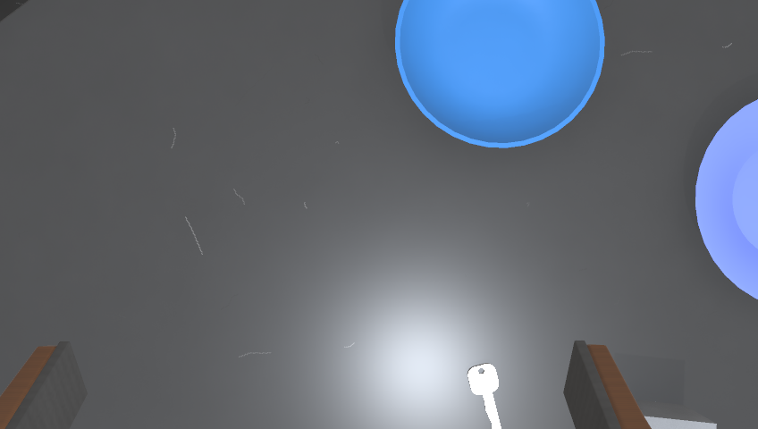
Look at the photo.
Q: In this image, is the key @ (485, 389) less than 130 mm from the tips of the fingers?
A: Nope
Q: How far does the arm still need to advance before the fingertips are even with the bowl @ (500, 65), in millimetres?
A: 308 mm
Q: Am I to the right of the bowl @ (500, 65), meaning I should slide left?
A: Nope
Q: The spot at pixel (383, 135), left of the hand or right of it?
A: Right
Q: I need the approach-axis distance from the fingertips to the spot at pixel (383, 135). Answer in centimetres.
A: 28.6 cm
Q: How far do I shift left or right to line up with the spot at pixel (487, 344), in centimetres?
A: Right 8.2 cm
